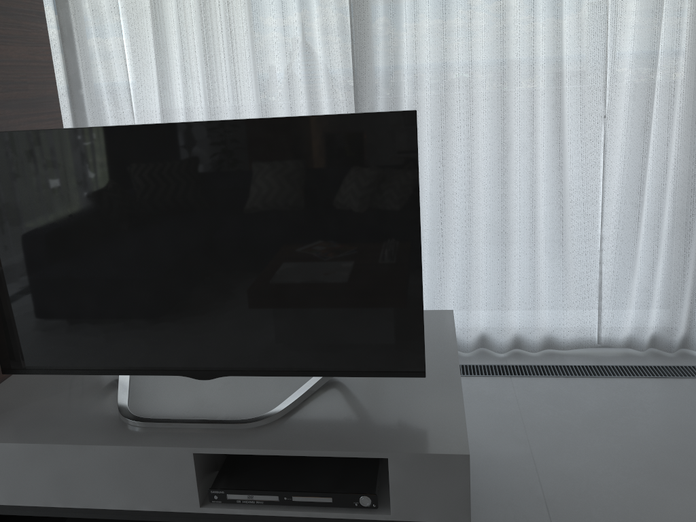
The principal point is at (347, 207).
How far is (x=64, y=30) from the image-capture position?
9.50ft

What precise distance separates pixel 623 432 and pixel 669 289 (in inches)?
32.8

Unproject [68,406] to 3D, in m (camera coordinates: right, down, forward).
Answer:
(-0.80, 0.57, 1.72)

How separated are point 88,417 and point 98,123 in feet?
5.63

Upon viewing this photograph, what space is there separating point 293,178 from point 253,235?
0.62ft

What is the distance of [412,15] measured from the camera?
2652mm

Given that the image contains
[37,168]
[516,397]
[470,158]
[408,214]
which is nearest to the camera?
[408,214]

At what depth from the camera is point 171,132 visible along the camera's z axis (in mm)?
1529

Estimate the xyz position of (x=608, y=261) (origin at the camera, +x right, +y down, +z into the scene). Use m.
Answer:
(1.22, 0.25, 2.80)

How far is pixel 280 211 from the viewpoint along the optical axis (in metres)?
1.54

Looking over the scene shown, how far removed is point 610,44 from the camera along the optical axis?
8.46 ft

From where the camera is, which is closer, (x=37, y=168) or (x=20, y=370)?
(x=37, y=168)

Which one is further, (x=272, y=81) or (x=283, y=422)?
(x=272, y=81)

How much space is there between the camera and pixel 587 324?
9.42 ft

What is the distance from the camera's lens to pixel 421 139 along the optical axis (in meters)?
2.79

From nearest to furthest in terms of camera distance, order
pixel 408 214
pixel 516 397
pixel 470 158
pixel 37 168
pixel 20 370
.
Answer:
1. pixel 408 214
2. pixel 37 168
3. pixel 20 370
4. pixel 516 397
5. pixel 470 158

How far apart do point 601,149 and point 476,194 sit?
58cm

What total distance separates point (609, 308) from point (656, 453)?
819 mm

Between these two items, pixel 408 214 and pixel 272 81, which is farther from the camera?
pixel 272 81

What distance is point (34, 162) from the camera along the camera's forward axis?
1.60 meters

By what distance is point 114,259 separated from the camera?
163 cm

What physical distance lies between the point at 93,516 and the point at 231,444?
0.44 metres

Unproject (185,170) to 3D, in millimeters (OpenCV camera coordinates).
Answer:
(-418, -94, 1547)
